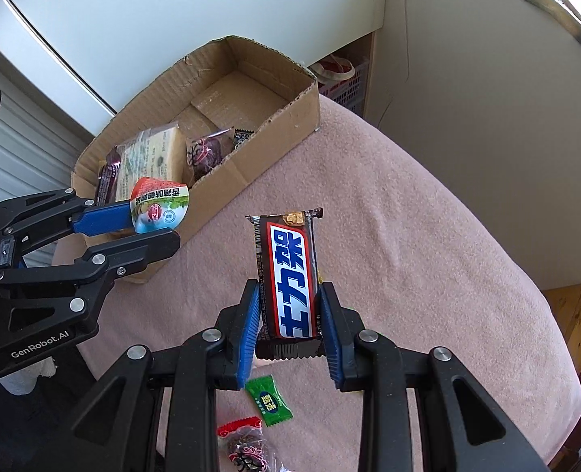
(1) For this image, determine the depth of the chocolate bar at x=290, y=276. [centimetres] Return JSON.
Solution: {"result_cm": 11.2}
(2) Less than 50 cm from the camera: is that where the point at x=279, y=68 is? Return JSON.
Solution: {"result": true}
(3) What's the distance to the point at x=487, y=140 from the camera position in centimetres? Return JSON.
Solution: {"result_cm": 42.3}
(4) I'm checking: the point at x=105, y=65 further than 40 cm from the camera? Return JSON.
Solution: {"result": false}
